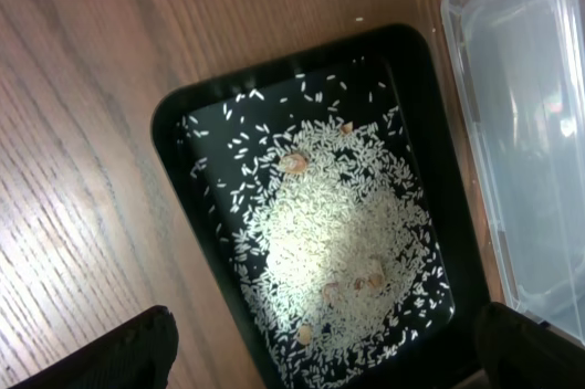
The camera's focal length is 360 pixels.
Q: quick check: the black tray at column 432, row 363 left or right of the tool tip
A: right
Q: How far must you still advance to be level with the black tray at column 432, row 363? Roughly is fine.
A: About 15 cm along the axis.
